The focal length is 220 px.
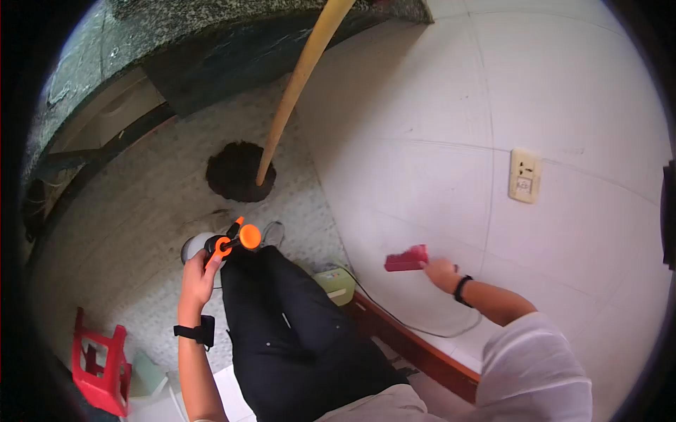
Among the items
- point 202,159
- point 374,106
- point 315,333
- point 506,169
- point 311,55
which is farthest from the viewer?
point 202,159

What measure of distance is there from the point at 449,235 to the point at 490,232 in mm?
144

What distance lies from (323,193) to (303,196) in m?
0.111

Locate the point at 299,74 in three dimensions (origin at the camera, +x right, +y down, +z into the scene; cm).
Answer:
(-8.0, -22.8, 28.7)

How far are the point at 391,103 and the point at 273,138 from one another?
1.073ft

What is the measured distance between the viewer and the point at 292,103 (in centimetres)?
35.9

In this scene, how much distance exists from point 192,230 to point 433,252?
3.191 ft

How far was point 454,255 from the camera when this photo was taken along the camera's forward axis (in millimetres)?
621

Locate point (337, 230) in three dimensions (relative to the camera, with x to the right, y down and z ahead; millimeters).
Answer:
(-67, 86, 1259)

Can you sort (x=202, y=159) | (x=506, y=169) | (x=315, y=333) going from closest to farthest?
1. (x=506, y=169)
2. (x=315, y=333)
3. (x=202, y=159)

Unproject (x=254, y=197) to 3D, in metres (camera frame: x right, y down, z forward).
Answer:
(-0.412, -0.079, 0.876)

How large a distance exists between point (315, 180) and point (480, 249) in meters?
0.849

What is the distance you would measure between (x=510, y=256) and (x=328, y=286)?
867mm

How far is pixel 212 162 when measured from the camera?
74.6 centimetres

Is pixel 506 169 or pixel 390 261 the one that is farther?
pixel 390 261

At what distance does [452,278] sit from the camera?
0.543 meters

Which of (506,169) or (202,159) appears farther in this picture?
(202,159)

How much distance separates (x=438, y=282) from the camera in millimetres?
577

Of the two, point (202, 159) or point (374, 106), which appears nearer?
point (374, 106)

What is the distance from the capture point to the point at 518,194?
0.359 meters

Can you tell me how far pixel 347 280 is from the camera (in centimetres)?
110.2

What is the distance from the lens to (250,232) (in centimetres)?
35.3

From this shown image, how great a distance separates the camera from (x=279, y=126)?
0.440m
